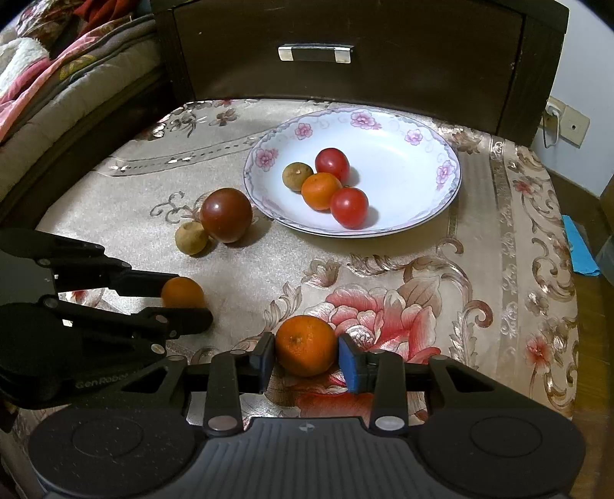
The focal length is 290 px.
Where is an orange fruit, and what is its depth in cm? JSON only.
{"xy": [306, 342], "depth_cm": 12.7}
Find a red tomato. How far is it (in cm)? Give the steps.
Position in the image: (348, 203)
Edge pixels: (330, 208), (368, 208)
Size in the image = 368 − 330 = 38 px
Real size ≈ 2.6 cm
Depth = focal length × real size ÷ size in the image = 290 × 2.6 ÷ 38 = 19.8 cm
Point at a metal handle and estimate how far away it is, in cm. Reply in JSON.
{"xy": [321, 52], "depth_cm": 24.9}
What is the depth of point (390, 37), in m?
0.216
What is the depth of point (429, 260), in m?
0.190
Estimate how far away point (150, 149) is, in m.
0.323
